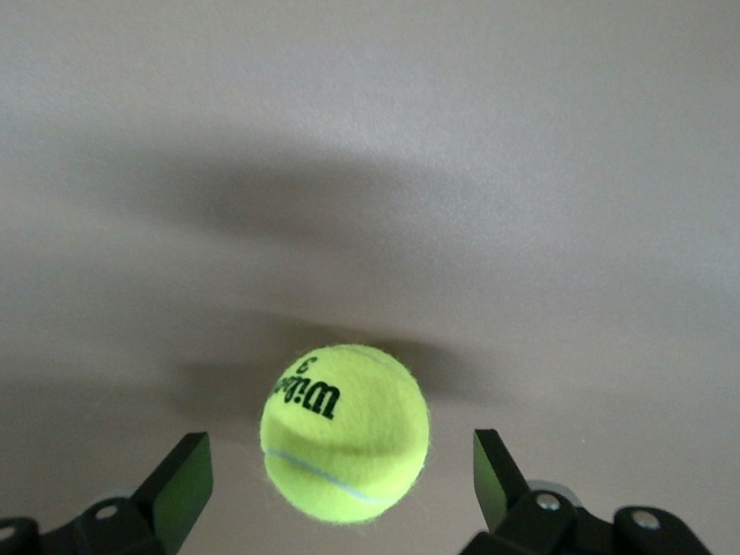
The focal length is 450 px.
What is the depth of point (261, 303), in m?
0.204
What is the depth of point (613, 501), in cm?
23.1
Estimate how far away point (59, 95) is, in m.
0.184
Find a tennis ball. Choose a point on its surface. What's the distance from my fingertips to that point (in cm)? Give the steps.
Where the fingertips would meet: at (343, 442), depth ~ 16.4 cm
Tennis ball: at (345, 416), depth ~ 15.5 cm
Forward = object depth - fingertip depth = 15.5 - 16.4 = -0.9 cm
Right of the fingertips ~ 0.1 cm
Down from the fingertips ~ -1.2 cm
Straight-line distance = sqrt(forward**2 + right**2 + down**2) = sqrt((-0.9)**2 + 0.1**2 + (-1.2)**2) = 1.5 cm
